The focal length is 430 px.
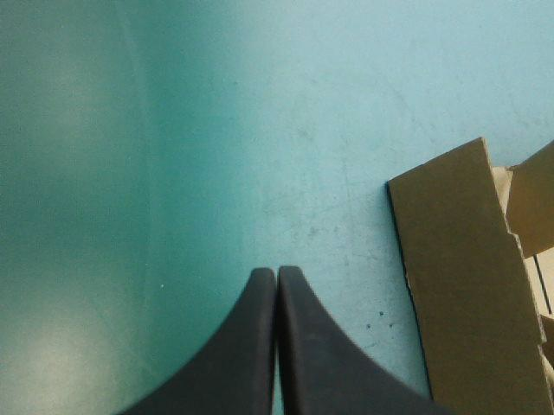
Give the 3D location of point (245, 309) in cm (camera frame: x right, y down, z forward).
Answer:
(-0.6, 2.6, 9.1)

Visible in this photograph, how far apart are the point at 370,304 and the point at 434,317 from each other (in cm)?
4.4

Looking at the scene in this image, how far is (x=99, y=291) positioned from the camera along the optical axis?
29.7 centimetres

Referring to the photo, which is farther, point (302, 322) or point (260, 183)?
point (260, 183)

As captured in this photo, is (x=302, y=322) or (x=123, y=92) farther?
(x=123, y=92)

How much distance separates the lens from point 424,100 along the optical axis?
369mm

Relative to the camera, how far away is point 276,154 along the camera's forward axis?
33.8 cm

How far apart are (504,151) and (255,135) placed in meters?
0.209

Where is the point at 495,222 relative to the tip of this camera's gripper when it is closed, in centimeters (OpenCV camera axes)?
(13.1, -1.0, 13.9)

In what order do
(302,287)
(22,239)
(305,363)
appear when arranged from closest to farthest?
(305,363), (302,287), (22,239)

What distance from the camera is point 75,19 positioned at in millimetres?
343

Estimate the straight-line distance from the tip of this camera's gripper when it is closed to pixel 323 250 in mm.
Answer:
208

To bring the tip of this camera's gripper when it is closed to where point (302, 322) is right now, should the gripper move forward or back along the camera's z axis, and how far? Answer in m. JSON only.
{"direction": "back", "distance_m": 0.034}

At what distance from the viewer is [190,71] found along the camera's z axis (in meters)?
0.347

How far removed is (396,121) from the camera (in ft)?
1.179

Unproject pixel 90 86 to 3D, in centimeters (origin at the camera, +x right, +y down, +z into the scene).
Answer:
(-14.1, -7.7, 33.2)

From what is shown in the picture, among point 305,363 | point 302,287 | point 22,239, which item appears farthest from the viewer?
point 22,239

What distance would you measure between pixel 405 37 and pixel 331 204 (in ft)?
0.571

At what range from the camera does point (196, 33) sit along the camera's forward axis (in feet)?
1.167

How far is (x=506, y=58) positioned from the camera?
39.3 centimetres

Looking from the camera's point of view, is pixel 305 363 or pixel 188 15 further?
pixel 188 15

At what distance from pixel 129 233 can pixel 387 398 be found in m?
0.276

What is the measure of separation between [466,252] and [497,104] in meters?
0.165

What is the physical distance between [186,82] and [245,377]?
306 millimetres

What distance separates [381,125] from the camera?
0.356 meters

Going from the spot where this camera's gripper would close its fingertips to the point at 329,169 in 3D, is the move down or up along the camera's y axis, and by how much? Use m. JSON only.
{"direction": "up", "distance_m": 0.045}

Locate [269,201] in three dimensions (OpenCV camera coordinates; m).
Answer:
(-0.003, 0.012, 0.328)
